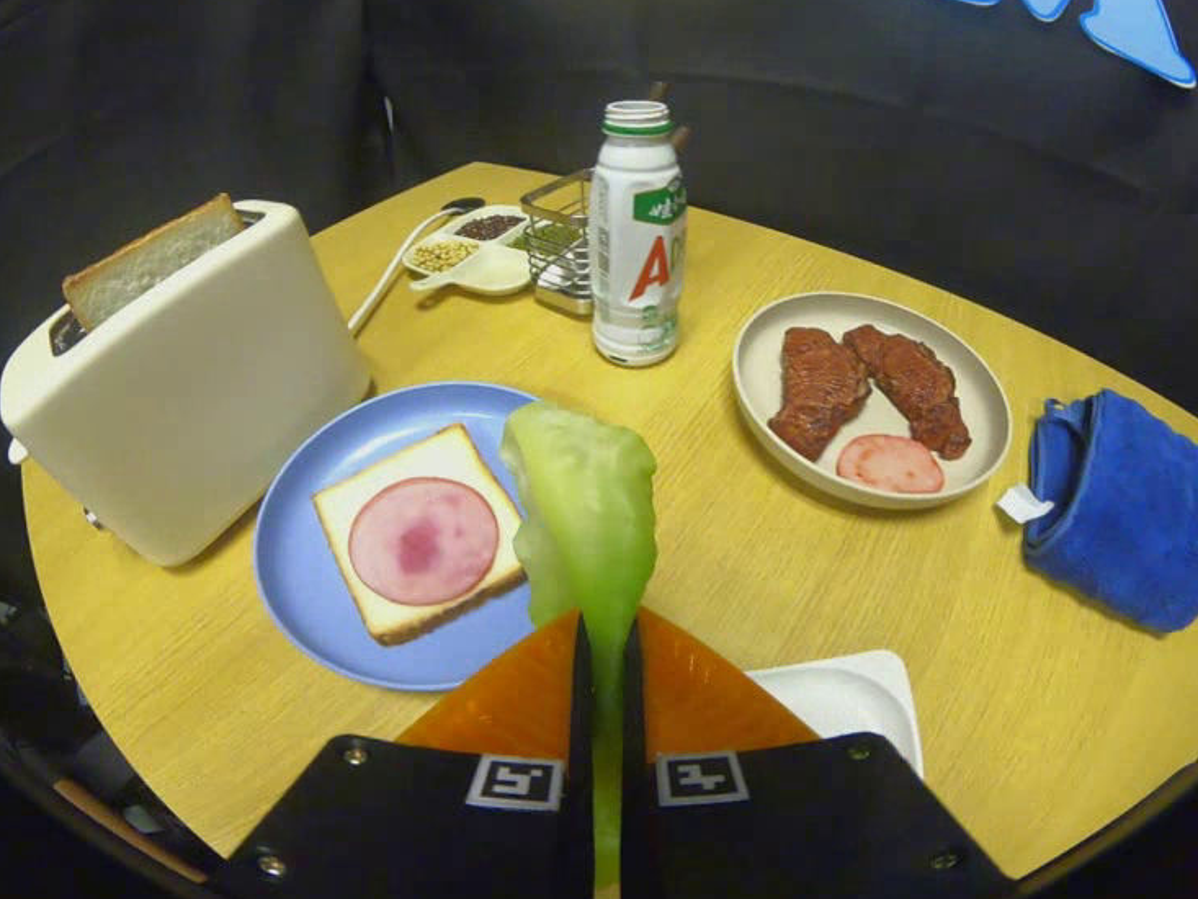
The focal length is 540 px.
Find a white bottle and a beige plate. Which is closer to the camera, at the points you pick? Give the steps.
White bottle: pixel (636, 234), depth ≈ 30.4 cm
Beige plate: pixel (760, 362), depth ≈ 37.8 cm
Depths: 30.4 < 37.8
Answer: white bottle
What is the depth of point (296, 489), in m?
0.276
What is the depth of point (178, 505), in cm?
23.6
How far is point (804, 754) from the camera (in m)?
0.065
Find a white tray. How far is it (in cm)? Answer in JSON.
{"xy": [852, 698], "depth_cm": 19.6}
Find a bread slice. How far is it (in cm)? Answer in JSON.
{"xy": [393, 612], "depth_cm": 22.3}
